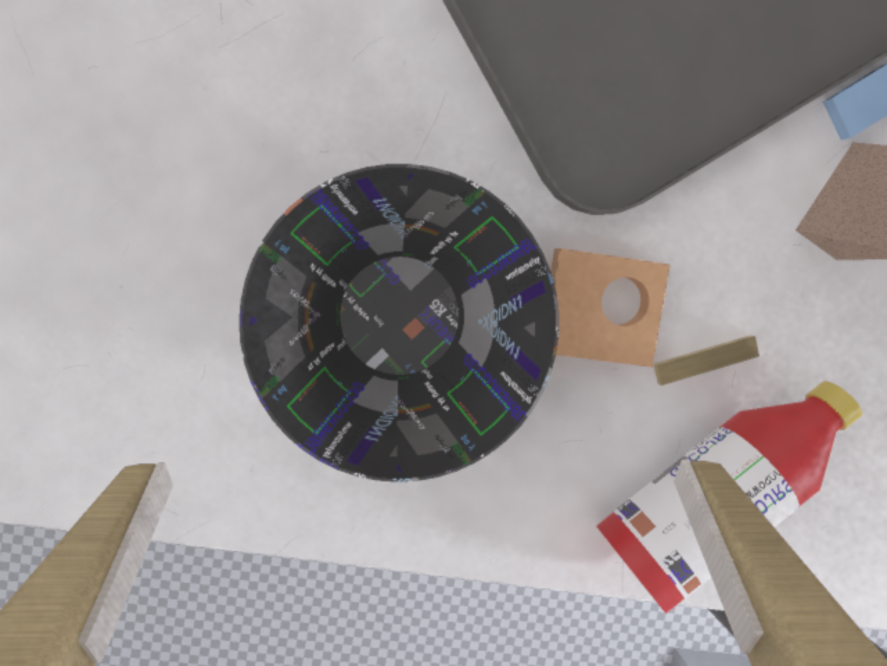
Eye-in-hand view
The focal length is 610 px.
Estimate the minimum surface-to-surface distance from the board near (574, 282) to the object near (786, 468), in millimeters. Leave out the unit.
58
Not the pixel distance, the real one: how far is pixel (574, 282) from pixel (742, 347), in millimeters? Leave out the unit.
128
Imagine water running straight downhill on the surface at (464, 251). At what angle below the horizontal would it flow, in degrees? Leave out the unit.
57
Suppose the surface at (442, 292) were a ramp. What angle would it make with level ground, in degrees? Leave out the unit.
1
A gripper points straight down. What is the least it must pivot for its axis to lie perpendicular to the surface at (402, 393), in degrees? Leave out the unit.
55
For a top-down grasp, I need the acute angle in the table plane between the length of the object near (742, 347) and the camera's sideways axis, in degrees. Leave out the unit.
15
